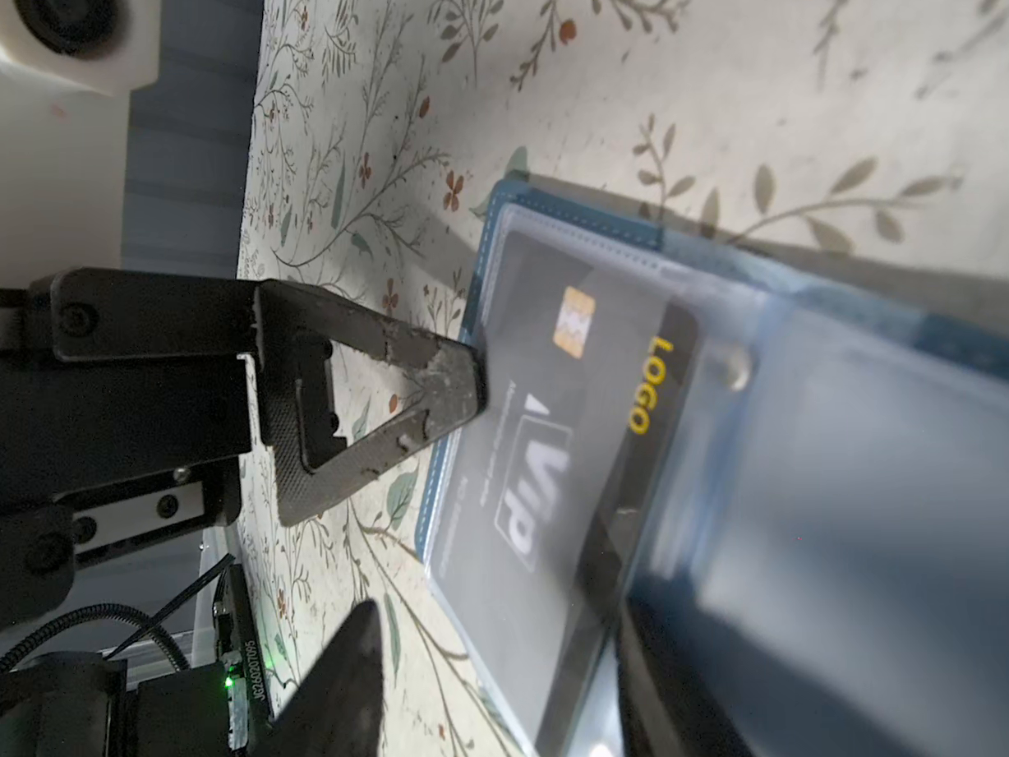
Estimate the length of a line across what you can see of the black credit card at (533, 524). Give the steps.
Actual size ≈ 8.6 cm
Endpoints: (492, 679), (603, 267)
Size in the image = sqrt((603 - 492)^2 + (679 - 267)^2) = 427 px
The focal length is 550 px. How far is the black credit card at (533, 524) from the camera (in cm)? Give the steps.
Depth = focal length * actual size / size in the image = 550 * 8.6 / 427 = 11.1 cm
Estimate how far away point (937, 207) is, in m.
0.066
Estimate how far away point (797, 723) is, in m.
0.069
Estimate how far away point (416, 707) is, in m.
0.173
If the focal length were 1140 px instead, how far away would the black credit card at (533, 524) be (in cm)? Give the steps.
Depth = focal length * actual size / size in the image = 1140 * 8.6 / 427 = 23.0 cm
